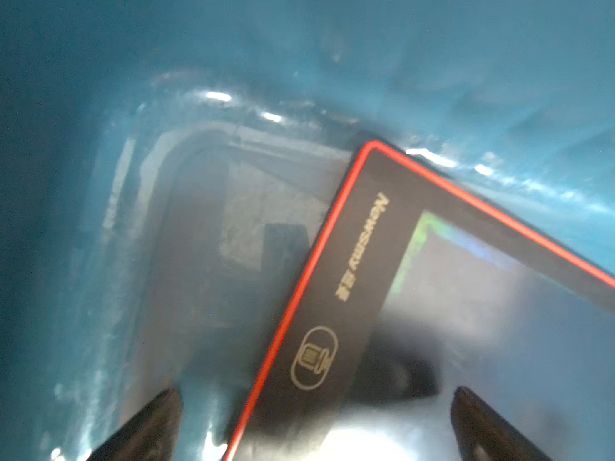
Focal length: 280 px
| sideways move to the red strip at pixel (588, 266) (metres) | right: 0.123 |
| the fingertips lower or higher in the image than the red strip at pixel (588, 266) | lower |
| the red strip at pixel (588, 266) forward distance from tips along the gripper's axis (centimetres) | 4.7 |
